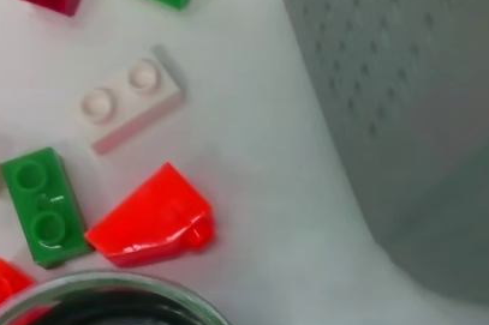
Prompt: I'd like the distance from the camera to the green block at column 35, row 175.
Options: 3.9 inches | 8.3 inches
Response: 8.3 inches

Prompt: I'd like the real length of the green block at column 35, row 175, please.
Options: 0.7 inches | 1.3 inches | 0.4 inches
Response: 1.3 inches

